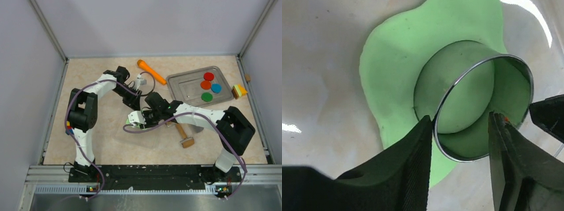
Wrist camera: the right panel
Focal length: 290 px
how far the dough at (399, 57) from gripper fingers
(a) 83mm
(b) 30mm
(c) 50mm
(c)
